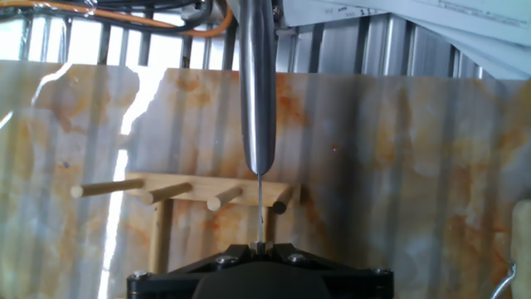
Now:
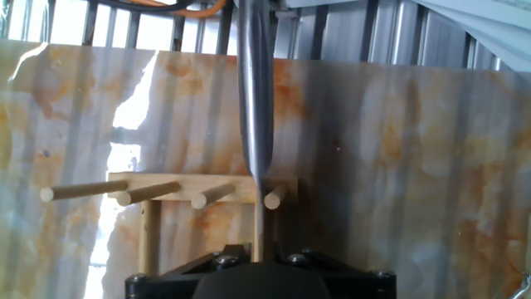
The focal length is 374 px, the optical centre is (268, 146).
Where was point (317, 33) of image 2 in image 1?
[314, 49]
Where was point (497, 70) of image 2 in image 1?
[480, 78]
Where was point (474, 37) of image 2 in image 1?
[458, 49]
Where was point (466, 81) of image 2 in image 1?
[452, 89]
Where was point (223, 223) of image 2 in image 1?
[232, 224]
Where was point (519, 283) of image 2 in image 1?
[506, 272]
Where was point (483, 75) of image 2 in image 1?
[467, 83]
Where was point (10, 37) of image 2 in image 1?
[30, 59]
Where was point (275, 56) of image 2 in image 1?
[277, 70]
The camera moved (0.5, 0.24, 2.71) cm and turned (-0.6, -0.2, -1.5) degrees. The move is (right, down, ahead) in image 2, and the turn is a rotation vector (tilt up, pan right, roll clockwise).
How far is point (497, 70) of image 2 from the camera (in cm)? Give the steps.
Same point in image 1: (480, 78)
Lens distortion: small
With the camera's turn undone = (480, 78) rotated by (0.6, 0.2, 1.5) degrees = (484, 79)
Shift in x = 484 - 497 = -13 px
Pixels from centre = 484 - 268 = 216 px
Depth = (focal length * move right - pixels from centre * move ahead) / shift = (374 * 0.5 - 216 * 2.71) / (-13) = (187 - 585.36) / (-13) = -398.36 / (-13) = 30.6 cm
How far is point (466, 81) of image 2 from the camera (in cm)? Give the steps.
Same point in image 1: (452, 89)
Lens distortion: small
With the camera's turn undone = (452, 89) rotated by (0.6, 0.2, 1.5) degrees = (455, 90)
Shift in x = 455 - 466 = -11 px
Pixels from centre = 455 - 268 = 187 px
Depth = (focal length * move right - pixels from centre * move ahead) / shift = (374 * 0.5 - 187 * 2.71) / (-11) = (187 - 506.77) / (-11) = -319.77 / (-11) = 29.1 cm
